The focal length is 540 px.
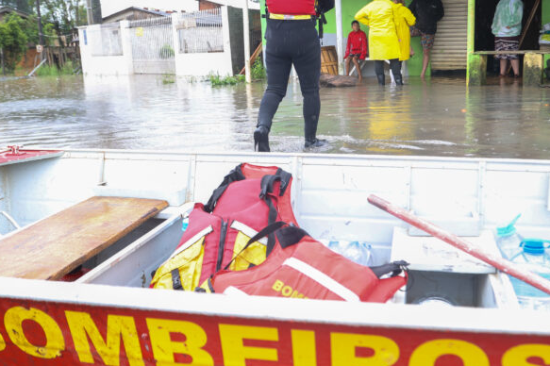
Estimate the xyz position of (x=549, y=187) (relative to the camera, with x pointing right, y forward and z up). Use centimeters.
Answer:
(137, 264, -2)

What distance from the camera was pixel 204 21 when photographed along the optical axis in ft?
62.8

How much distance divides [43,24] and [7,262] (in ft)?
125

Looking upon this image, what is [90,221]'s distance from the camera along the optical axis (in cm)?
305

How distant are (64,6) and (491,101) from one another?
44743 millimetres

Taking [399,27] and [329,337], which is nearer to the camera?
[329,337]

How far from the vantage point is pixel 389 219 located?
2.94 metres

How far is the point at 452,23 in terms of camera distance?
1266cm

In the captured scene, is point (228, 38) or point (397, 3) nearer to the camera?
point (397, 3)

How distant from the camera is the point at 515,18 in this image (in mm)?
10329

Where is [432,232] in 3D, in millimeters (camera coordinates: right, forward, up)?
(724, 2458, -226)

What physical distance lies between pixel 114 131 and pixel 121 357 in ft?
20.9

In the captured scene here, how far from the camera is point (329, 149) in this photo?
544 centimetres

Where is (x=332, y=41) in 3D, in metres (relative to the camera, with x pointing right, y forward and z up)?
(1.50, 13.77, 3.67)

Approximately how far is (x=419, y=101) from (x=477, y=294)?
6.49 metres

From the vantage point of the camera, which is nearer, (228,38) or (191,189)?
(191,189)

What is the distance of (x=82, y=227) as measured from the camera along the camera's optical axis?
2.96m

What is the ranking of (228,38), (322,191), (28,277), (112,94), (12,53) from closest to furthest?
(28,277) < (322,191) < (112,94) < (228,38) < (12,53)

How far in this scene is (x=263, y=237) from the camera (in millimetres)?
2482

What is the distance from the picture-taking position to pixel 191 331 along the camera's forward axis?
156 cm

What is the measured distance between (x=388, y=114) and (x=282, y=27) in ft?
10.8

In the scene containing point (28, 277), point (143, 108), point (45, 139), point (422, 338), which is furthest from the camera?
point (143, 108)

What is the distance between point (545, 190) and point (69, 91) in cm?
1532
